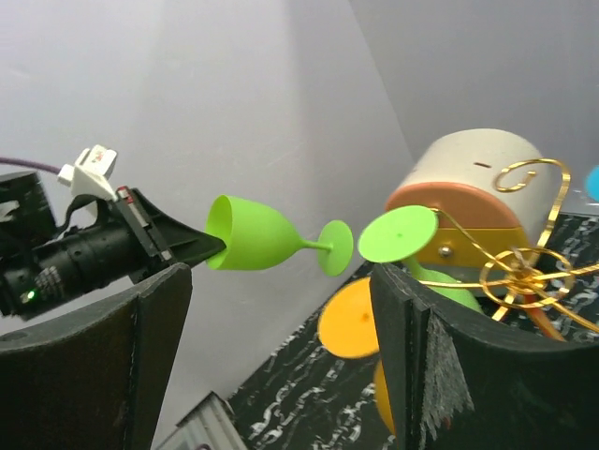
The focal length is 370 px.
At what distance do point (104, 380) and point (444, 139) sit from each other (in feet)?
2.189

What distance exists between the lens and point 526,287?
10.07 inches

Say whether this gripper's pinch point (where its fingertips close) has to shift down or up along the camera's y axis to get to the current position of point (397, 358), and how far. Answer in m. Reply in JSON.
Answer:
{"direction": "down", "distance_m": 0.023}

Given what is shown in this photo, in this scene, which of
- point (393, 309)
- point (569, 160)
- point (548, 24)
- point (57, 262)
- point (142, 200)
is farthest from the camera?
point (569, 160)

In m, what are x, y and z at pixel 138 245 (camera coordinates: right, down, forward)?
(-0.157, 0.016, 0.356)

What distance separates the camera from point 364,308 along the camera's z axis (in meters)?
0.285

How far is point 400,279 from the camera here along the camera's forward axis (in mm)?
119

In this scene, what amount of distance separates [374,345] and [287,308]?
23.90 inches

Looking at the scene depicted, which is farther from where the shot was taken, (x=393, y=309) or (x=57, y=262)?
(x=57, y=262)

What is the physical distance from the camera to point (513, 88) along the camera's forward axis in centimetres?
66.6

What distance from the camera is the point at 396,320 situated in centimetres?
11.4

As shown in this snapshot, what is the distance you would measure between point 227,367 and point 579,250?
0.711 meters

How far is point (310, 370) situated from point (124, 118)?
56.3 cm

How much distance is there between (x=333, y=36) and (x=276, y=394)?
73.9cm

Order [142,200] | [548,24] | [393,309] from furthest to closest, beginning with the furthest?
[548,24] → [142,200] → [393,309]

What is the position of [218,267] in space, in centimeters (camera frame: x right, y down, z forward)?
(-8.7, 4.2, 39.2)

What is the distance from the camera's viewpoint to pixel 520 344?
6.2 centimetres

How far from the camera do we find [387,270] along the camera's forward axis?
130 mm

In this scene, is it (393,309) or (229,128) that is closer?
(393,309)

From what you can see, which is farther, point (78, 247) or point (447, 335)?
point (78, 247)

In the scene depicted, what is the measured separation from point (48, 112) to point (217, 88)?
0.275 meters

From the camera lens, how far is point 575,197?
2.295ft

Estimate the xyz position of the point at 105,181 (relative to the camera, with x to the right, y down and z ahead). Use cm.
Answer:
(-19.6, -4.7, 36.7)

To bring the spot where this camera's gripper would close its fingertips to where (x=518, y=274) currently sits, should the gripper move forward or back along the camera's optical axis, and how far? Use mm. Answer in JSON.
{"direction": "forward", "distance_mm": 108}

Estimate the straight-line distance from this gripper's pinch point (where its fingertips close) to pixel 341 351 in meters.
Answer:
0.138

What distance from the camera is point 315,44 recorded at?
760 mm

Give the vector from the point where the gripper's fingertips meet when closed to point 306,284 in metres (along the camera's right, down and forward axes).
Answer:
(0.023, 0.113, 0.709)
